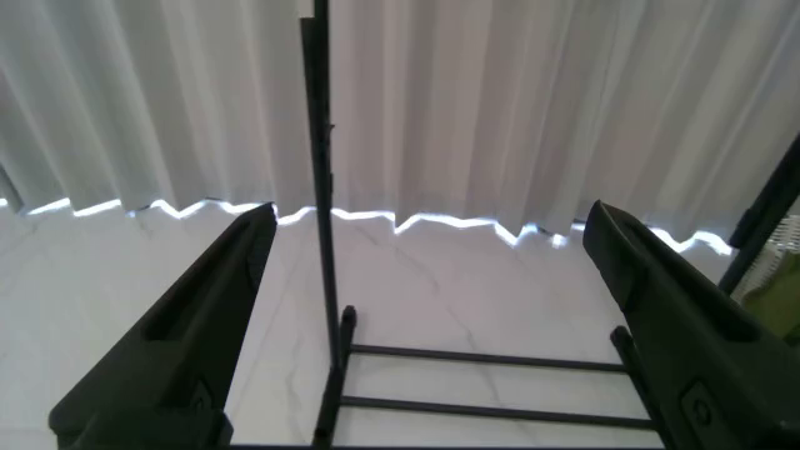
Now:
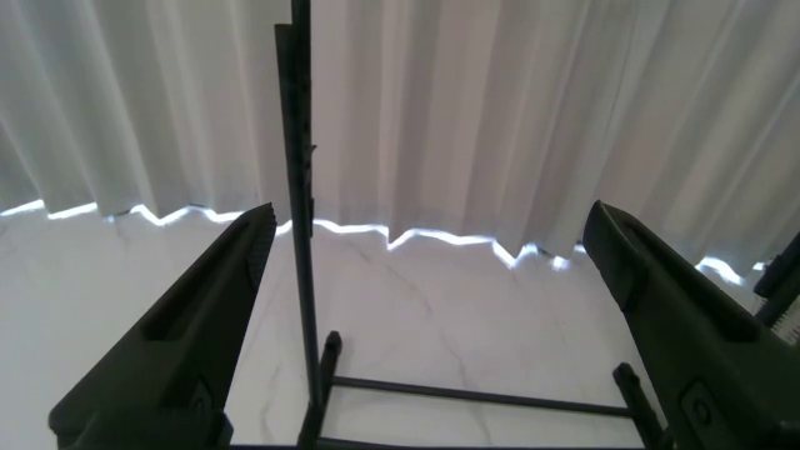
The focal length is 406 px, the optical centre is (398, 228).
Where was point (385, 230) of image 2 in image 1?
[392, 216]
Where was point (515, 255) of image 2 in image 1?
[516, 235]
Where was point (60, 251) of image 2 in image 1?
[89, 244]
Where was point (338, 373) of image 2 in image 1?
[355, 342]
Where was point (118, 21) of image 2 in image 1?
[138, 26]
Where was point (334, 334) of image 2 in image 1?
[350, 308]
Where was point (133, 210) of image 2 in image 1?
[153, 205]
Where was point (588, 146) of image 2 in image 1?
[580, 128]
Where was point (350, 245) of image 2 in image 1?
[359, 230]
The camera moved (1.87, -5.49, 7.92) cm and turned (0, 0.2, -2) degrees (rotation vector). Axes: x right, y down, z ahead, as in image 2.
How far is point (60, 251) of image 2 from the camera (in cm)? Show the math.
In image 1: (89, 244)
Lens distortion: small
Without the rotation = (89, 244) rotated by (0, -0.2, 2) degrees = (86, 233)
Parallax in x = 86 - 60 = 26 px
Pixels from centre = 86 - 398 = -312 px
Depth = (focal length * move right - pixels from centre * move ahead) / parallax = (406 * 1.87 - (-312) * 7.92) / 26 = (759.22 - (-2471.04)) / 26 = 3230.26 / 26 = 124.2 cm
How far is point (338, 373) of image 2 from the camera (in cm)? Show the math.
In image 1: (355, 342)
Lens distortion: small
Without the rotation = (355, 342) rotated by (0, -0.2, 2) degrees = (350, 340)
Parallax in y = 340 - 373 = -33 px
Pixels from centre = 340 - 228 = 112 px
Depth = (focal length * move down - pixels from centre * move ahead) / parallax = (406 * (-5.49) - 112 * 7.92) / (-33) = (-2228.94 - 887.04) / (-33) = -3115.98 / (-33) = 94.4 cm
